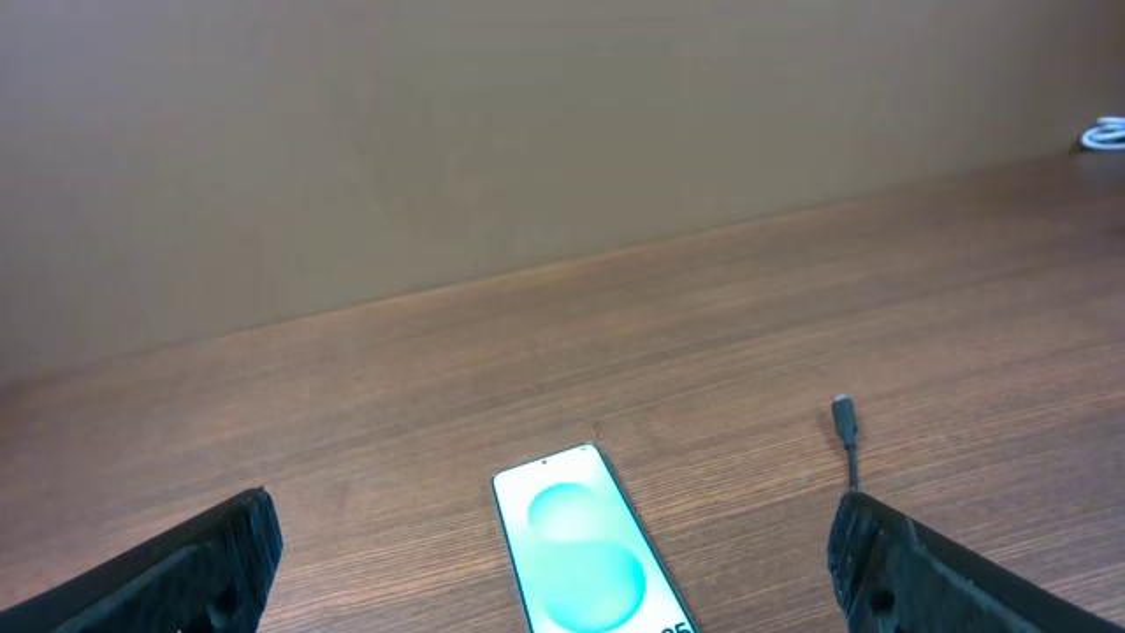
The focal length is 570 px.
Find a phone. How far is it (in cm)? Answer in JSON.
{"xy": [591, 577], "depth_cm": 27.6}
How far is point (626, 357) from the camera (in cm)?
45.1
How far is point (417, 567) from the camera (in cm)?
30.6
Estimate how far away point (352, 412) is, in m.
0.439
